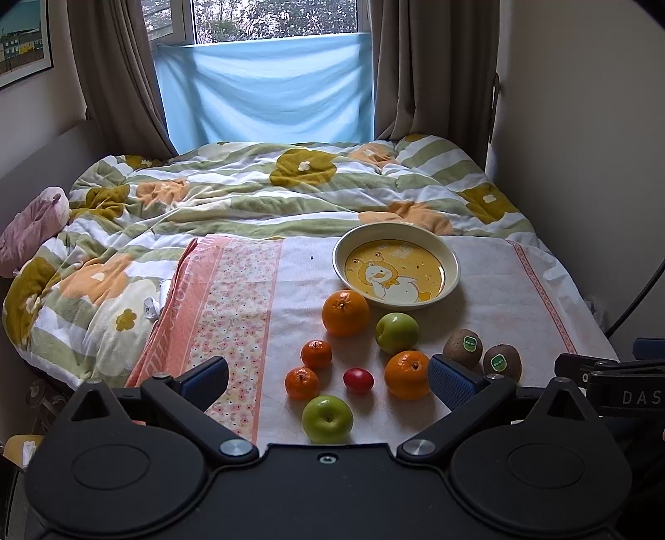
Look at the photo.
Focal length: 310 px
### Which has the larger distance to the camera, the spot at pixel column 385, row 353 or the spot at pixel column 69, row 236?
The spot at pixel column 69, row 236

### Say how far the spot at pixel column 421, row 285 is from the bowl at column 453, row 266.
6.2 cm

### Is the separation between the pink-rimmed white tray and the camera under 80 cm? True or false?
There isn't a pink-rimmed white tray in this view.

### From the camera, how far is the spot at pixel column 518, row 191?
116.0 cm

